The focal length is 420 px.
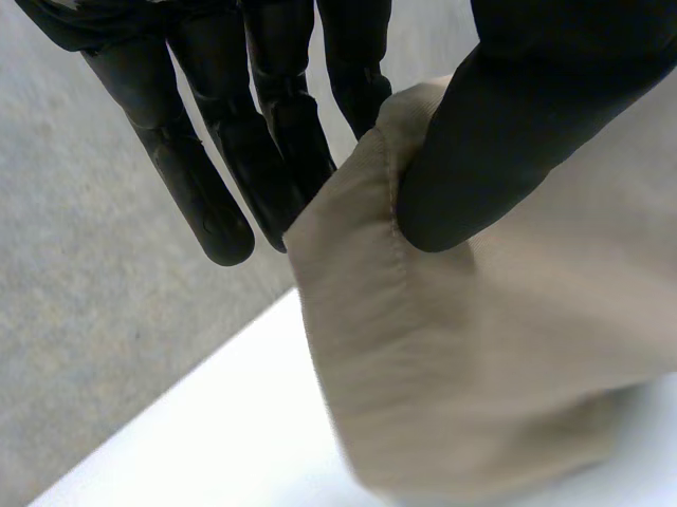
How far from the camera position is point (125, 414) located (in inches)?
24.71

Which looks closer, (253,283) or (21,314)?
(21,314)

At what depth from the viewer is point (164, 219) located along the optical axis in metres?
0.637

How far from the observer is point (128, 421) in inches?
24.77

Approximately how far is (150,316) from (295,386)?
282 millimetres

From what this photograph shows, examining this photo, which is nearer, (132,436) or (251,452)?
(251,452)

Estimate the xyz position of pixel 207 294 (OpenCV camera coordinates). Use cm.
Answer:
(-21.7, 6.1, 68.4)

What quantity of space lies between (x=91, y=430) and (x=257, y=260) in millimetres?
356

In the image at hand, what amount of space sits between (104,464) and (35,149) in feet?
1.421

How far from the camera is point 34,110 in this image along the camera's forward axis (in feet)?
1.759

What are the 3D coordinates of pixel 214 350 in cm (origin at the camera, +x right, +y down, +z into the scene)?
(-21.1, 15.7, 69.6)

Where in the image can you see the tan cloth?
(476,360)

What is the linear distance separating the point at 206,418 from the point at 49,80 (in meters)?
0.490

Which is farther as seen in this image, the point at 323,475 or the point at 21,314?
the point at 21,314

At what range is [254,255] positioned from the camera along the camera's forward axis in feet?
2.378

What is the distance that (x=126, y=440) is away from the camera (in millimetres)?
585

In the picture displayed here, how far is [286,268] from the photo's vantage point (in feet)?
2.501

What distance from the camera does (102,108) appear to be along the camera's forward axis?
578 millimetres
